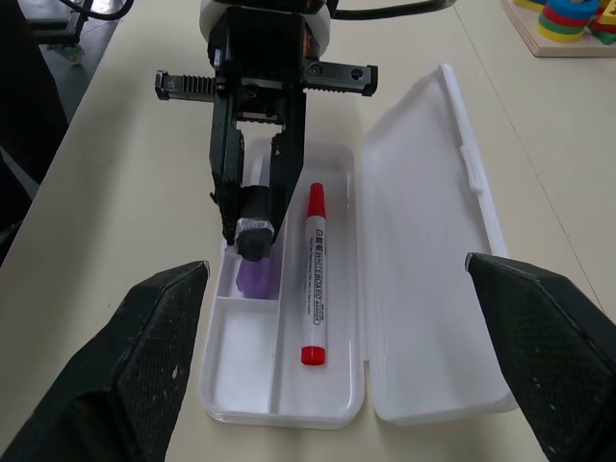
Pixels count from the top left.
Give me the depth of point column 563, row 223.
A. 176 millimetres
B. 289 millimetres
B
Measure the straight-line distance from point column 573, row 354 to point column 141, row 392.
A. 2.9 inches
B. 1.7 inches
A
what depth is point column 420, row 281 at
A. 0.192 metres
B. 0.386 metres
A
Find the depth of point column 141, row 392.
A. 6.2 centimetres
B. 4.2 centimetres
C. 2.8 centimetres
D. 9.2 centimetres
A
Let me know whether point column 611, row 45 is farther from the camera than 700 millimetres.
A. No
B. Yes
A
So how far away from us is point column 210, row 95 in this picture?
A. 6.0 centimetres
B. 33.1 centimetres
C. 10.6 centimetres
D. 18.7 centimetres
D
